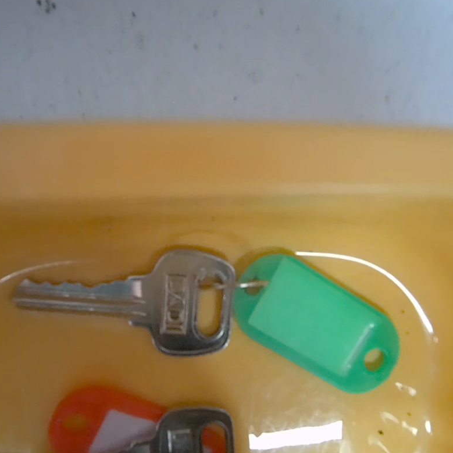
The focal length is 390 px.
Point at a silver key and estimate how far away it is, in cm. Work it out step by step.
Location: (154, 298)
Endpoints: (20, 283), (232, 308)
Size in the image = sqrt((232 - 20)^2 + (308 - 283)^2) = 213 px
Actual size ≈ 5.2 cm
Distance = focal length * actual size / size in the image = 390 * 5.2 / 213 = 9.5 cm
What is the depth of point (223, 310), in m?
0.100
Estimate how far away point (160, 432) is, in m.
0.103
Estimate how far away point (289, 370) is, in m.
0.106
